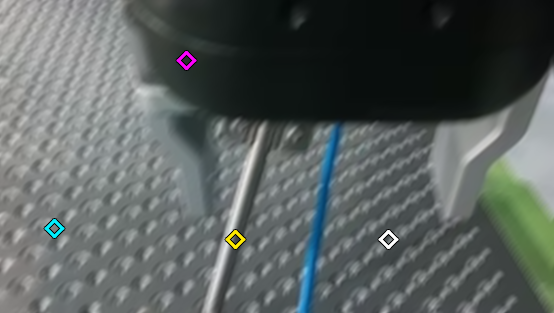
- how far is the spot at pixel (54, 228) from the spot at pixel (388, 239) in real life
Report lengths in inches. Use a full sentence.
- The real-world distance between the spot at pixel (388, 239) and the spot at pixel (54, 228) is approximately 7.3 inches.
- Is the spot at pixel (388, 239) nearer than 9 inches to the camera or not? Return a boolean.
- False
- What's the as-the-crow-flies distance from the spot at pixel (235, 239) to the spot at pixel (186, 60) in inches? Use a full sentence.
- The vector from the spot at pixel (235, 239) to the spot at pixel (186, 60) has a length of 6.3 inches.
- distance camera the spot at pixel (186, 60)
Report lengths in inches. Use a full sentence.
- The spot at pixel (186, 60) sits 3.7 inches from the camera.
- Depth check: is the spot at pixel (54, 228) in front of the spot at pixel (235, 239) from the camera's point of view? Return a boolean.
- False
